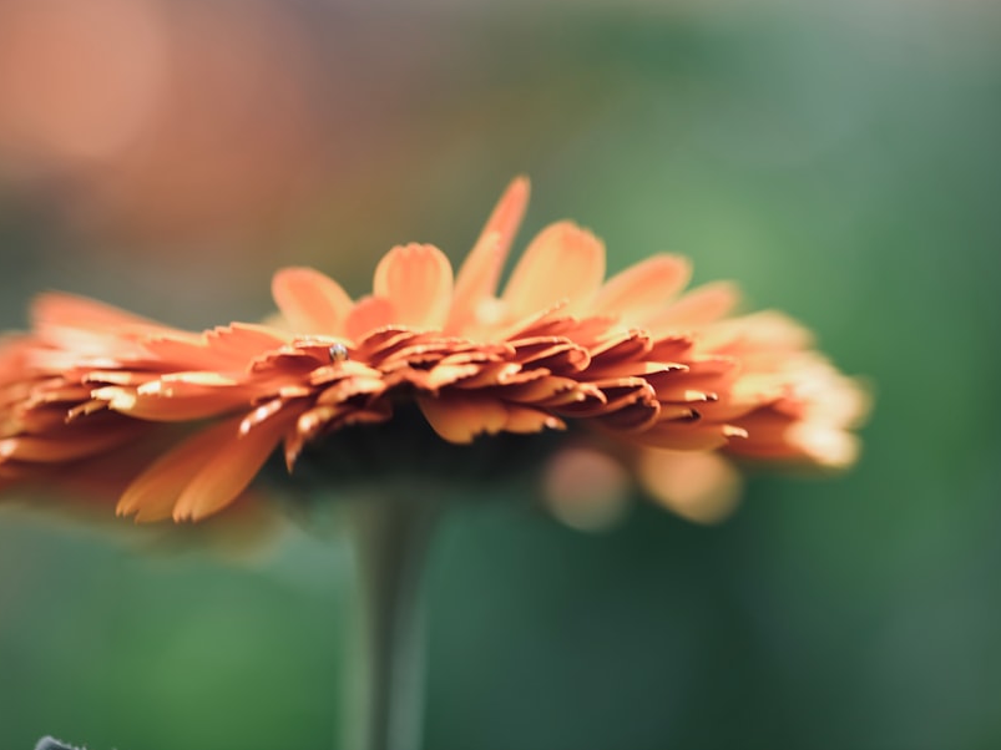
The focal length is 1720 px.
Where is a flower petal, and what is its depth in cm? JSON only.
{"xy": [488, 256], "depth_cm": 11.3}
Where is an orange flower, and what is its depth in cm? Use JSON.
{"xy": [382, 374], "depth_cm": 10.5}
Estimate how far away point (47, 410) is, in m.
0.109
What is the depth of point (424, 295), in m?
0.111
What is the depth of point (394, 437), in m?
0.117
